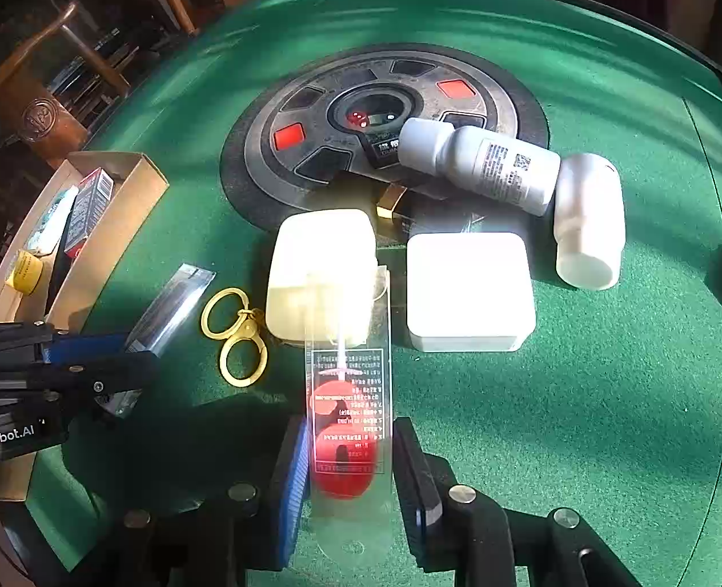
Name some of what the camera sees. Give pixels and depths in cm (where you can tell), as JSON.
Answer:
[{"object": "bench", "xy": [609, 427], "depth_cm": 11.6}, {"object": "clear packet", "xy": [349, 392]}]

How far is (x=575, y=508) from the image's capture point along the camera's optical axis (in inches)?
4.12

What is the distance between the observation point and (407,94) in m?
0.224

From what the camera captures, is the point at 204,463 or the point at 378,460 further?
the point at 204,463

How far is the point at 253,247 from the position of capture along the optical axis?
19.1 centimetres

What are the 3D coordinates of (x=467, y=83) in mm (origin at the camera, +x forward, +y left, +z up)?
(221, -80, 160)

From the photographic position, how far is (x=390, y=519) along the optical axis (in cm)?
11.9

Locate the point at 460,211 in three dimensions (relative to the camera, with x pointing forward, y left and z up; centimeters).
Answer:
(15.5, -4.6, 3.9)

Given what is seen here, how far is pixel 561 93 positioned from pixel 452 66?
8.9 centimetres

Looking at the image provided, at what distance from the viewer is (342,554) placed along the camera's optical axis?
116 mm

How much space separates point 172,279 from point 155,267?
40 millimetres

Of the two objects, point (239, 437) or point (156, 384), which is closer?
point (239, 437)

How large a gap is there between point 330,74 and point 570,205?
0.740 feet

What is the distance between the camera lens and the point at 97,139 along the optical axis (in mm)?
350

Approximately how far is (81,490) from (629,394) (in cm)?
32.0

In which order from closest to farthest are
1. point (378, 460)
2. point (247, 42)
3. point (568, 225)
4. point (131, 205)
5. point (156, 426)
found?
1. point (378, 460)
2. point (568, 225)
3. point (156, 426)
4. point (131, 205)
5. point (247, 42)

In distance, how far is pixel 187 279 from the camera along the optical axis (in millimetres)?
181

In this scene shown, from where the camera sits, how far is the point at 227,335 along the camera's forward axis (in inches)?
6.49
